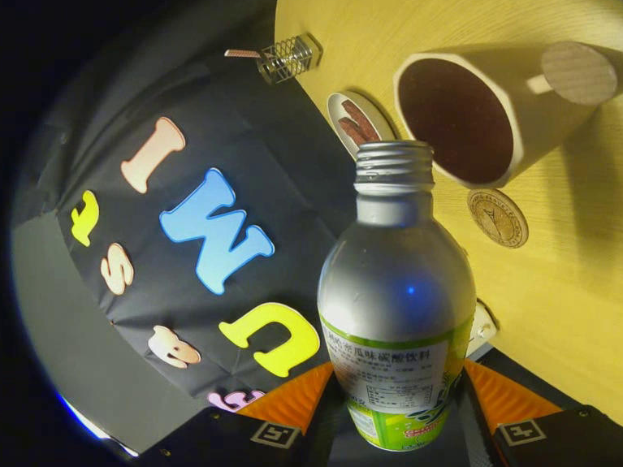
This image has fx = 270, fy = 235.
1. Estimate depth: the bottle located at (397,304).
7.6cm
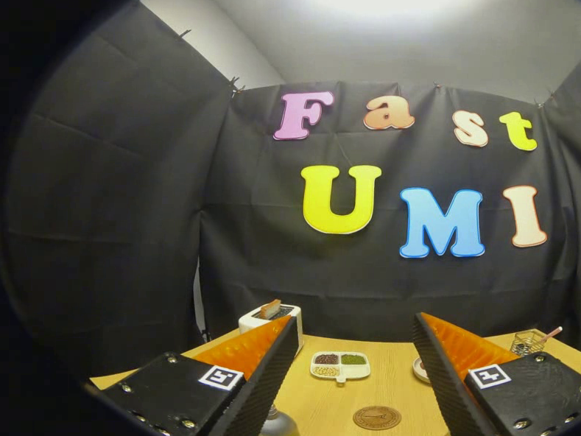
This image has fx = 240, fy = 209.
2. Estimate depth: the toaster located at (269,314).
58.5cm
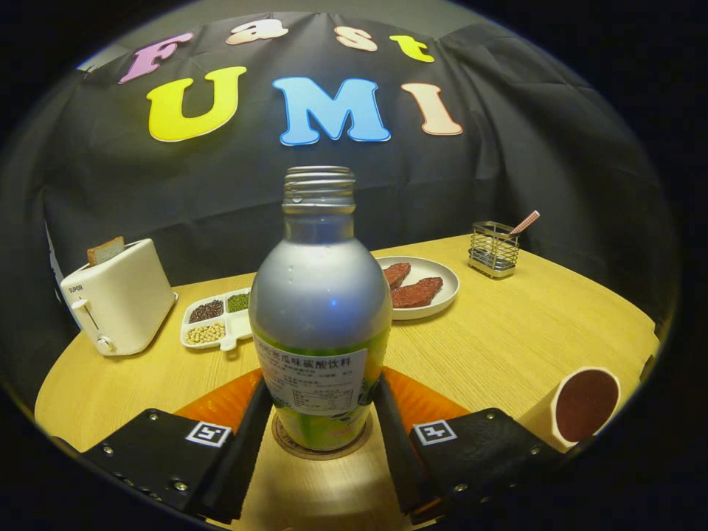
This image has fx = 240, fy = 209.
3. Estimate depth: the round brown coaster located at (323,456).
12.4cm
